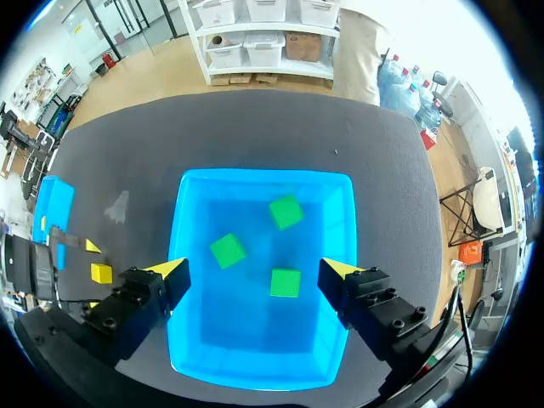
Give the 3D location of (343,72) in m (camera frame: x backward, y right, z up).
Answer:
(-0.934, 0.578, 0.885)

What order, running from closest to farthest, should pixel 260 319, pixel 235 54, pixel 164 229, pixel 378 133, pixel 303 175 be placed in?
pixel 303 175 < pixel 260 319 < pixel 164 229 < pixel 378 133 < pixel 235 54

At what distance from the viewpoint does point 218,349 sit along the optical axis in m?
0.174

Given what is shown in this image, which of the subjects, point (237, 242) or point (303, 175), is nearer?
point (303, 175)

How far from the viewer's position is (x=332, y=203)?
18.9cm

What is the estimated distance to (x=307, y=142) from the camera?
253 millimetres

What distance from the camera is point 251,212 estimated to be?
0.740 ft

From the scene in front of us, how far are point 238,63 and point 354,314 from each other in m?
1.533

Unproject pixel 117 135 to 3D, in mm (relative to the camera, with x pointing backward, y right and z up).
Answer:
(-303, -338, 149)

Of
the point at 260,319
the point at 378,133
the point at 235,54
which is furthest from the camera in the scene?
the point at 235,54

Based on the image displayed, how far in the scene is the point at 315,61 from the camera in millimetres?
1103

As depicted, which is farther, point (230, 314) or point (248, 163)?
point (248, 163)

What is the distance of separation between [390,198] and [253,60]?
1371mm

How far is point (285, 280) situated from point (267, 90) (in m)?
0.312

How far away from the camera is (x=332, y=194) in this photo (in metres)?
0.187

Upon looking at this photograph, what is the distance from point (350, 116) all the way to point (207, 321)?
39.0 centimetres

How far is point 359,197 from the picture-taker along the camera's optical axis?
0.737 feet

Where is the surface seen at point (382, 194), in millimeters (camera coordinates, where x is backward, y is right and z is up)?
(-224, 180, 6)

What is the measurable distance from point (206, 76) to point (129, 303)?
1642 mm

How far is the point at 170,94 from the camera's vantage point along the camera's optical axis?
1350 millimetres

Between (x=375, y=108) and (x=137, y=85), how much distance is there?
2.519 meters

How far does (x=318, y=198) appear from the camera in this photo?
20.3 cm

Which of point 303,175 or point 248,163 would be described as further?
point 248,163
